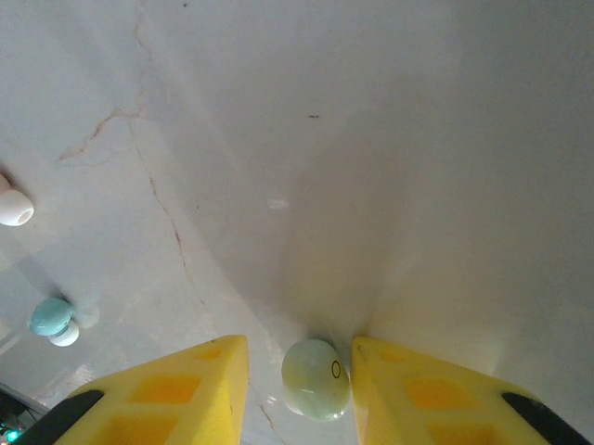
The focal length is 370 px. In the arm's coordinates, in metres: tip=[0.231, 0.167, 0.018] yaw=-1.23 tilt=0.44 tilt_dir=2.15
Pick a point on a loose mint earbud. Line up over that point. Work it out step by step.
Loose mint earbud: at (316, 378)
Spot straight below the gripper: (300, 353)
Gap right in the image ~ 0.006 m
Gap up in the image ~ 0.003 m
Image right, in the arm's axes = (cos(yaw), sin(yaw)) = (cos(-1.23), sin(-1.23)) = (0.334, -0.942)
Image up, in the arm's axes = (-sin(yaw), cos(yaw)) = (0.942, 0.334)
Move = gap right * image right + gap up * image up = 0.006 * (0.334, -0.942) + 0.003 * (0.942, 0.334) = (0.005, -0.005) m
New position = tip + move = (0.231, 0.167) + (0.005, -0.005) = (0.236, 0.162) m
Length of the move = sqrt(0.005**2 + (-0.005)**2) = 0.007 m
Already lined up (within 0.02 m)? 0.007 < 0.02, so yes
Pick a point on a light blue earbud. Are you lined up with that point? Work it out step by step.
Light blue earbud: at (51, 317)
Spot straight below the gripper: (300, 353)
Gap right in the image ~ -0.115 m
Gap up in the image ~ -0.037 m (as if seen from straight overhead; perspective puts the point's pixel above the landing spot)
Image right, in the arm's axes = (cos(yaw), sin(yaw)) = (cos(-1.23), sin(-1.23)) = (0.334, -0.942)
Image up, in the arm's axes = (-sin(yaw), cos(yaw)) = (0.942, 0.334)
Move = gap right * image right + gap up * image up = -0.115 * (0.334, -0.942) + (-0.037) * (0.942, 0.334) = (-0.073, 0.096) m
New position = tip + move = (0.231, 0.167) + (-0.073, 0.096) = (0.158, 0.263) m
Length of the move = sqrt((-0.073)**2 + 0.096**2) = 0.121 m
Lined up (within 0.02 m)? 0.121 >= 0.02, so no
